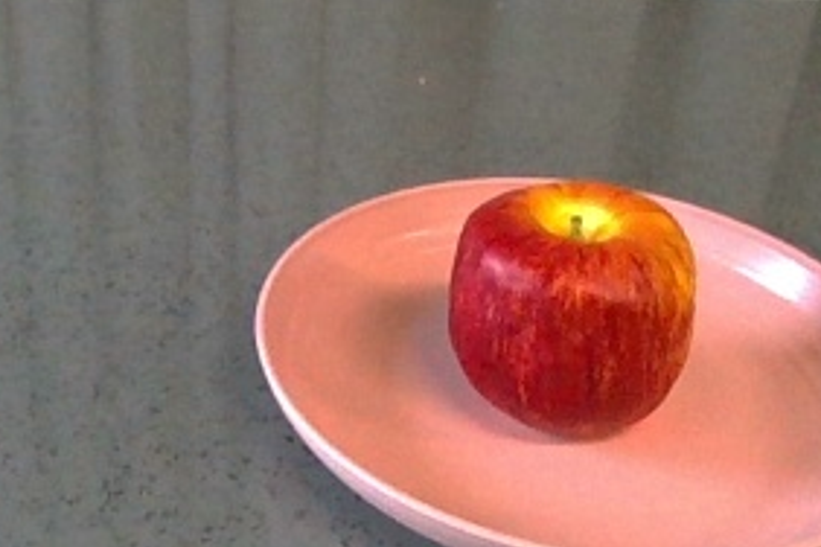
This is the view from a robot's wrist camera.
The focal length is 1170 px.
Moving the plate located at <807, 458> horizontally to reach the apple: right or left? Left
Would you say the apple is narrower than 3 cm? No
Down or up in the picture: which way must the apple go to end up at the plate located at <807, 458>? Down
